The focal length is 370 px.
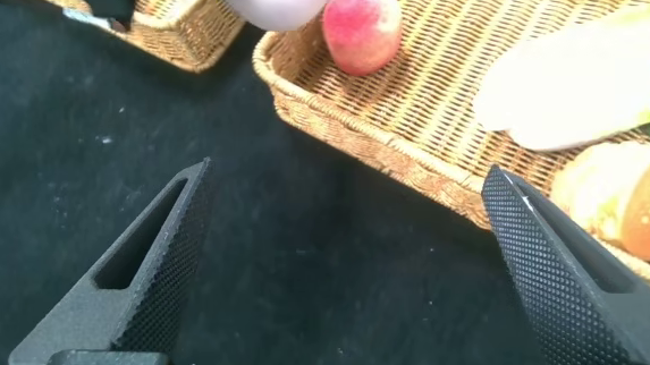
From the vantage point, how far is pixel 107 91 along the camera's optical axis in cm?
38.8

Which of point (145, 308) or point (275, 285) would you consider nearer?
point (145, 308)

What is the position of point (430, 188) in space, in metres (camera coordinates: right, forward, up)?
(0.082, 0.286, -0.005)

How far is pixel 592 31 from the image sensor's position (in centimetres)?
24.3

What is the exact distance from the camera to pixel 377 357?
0.268m

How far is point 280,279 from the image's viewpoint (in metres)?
0.298

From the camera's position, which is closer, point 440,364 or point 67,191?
point 440,364

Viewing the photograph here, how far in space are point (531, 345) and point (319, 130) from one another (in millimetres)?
228

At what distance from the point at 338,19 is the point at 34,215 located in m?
0.338

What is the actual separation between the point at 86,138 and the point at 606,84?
443 mm

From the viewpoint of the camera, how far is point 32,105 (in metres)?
0.395

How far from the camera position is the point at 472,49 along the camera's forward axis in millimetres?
338

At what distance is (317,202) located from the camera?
1.037ft

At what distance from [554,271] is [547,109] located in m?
0.197

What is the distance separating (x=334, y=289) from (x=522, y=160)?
0.184 meters

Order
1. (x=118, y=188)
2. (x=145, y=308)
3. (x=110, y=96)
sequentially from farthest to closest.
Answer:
(x=110, y=96)
(x=118, y=188)
(x=145, y=308)

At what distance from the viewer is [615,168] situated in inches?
8.58

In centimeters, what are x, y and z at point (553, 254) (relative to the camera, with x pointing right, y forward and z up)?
(5.4, 8.7, -1.7)

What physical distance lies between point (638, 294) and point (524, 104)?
203mm

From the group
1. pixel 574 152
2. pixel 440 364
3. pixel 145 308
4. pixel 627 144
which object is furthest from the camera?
pixel 574 152

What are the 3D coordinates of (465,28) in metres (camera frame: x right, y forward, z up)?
(0.131, 0.346, 0.143)

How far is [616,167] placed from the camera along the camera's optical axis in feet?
0.715
